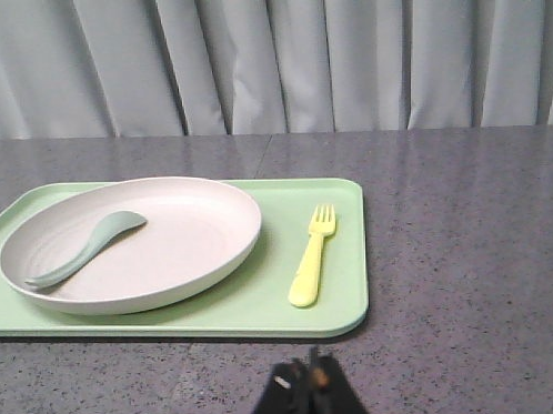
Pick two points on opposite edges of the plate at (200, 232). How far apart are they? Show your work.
True size ~ 21.7 cm
Edge pixels: (2, 274), (260, 219)
Size in the image = sqrt((260 - 2)**2 + (274 - 219)**2) = 264 px
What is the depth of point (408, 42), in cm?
73.2
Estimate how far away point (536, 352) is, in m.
0.368
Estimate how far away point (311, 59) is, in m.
0.741
